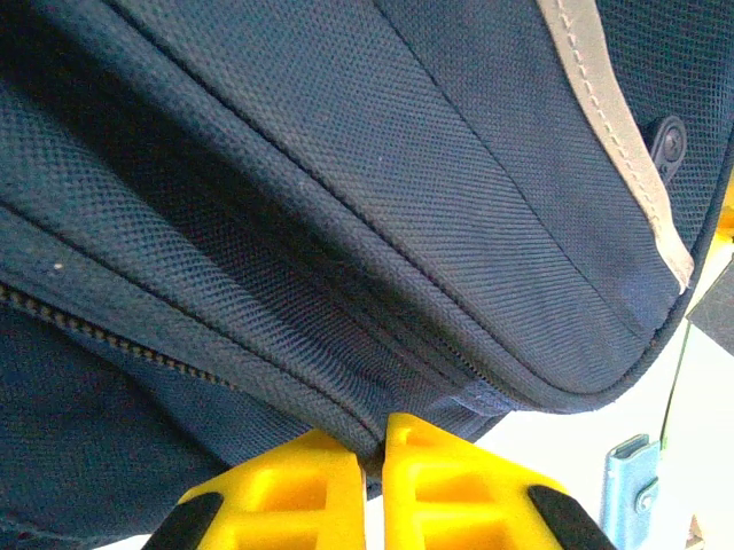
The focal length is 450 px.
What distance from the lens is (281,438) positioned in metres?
0.101

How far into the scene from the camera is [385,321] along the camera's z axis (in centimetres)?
7.8

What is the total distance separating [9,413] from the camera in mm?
82

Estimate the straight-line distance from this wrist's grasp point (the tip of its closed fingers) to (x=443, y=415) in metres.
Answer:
0.020

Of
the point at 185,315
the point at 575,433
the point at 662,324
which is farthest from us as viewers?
the point at 575,433

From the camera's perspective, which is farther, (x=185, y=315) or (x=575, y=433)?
(x=575, y=433)

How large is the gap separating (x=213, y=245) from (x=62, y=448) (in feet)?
0.199

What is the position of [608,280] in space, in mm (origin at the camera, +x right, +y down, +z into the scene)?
(58, 2, 108)

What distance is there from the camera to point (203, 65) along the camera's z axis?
0.162ft

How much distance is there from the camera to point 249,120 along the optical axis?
5.4 centimetres

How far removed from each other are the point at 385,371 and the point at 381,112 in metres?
0.046

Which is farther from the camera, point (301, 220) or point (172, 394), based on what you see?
point (172, 394)

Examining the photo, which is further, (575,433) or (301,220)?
(575,433)

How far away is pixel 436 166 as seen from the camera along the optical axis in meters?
0.074

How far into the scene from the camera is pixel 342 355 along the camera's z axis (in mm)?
77

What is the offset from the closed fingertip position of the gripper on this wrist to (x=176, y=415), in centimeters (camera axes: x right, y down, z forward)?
(-4.3, -0.4, 0.4)

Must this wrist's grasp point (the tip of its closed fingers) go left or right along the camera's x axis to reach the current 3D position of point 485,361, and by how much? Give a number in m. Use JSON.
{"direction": "right", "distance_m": 0.021}

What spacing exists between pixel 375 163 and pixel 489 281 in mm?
32

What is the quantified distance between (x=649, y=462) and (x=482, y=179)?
1.499ft

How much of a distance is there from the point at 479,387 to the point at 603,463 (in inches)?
15.06

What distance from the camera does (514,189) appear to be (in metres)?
0.086

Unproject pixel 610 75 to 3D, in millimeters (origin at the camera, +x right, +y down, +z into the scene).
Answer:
(50, -40, 91)

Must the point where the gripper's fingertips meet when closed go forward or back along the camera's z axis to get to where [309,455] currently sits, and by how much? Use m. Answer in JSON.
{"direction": "back", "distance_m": 0.019}

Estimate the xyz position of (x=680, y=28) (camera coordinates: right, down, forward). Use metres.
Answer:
(0.071, -0.056, 0.102)

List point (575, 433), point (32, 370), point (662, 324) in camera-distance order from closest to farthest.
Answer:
point (32, 370) → point (662, 324) → point (575, 433)

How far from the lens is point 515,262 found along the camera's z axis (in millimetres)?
88

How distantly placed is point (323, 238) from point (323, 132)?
0.015m
